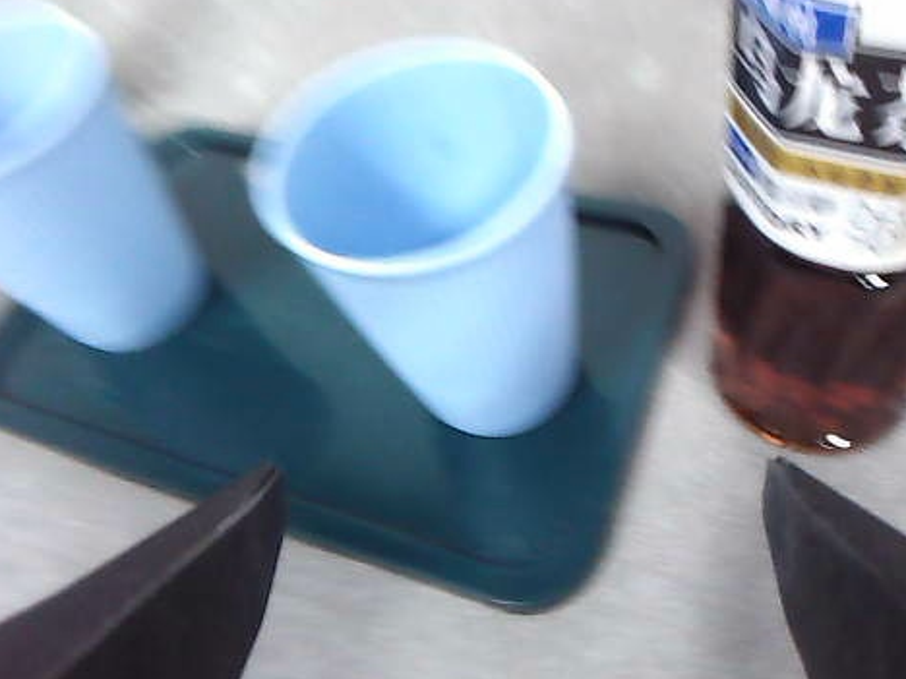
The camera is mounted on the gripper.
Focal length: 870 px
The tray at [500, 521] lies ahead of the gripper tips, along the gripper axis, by 12.9 centimeters.
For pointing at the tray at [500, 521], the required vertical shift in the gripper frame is down.
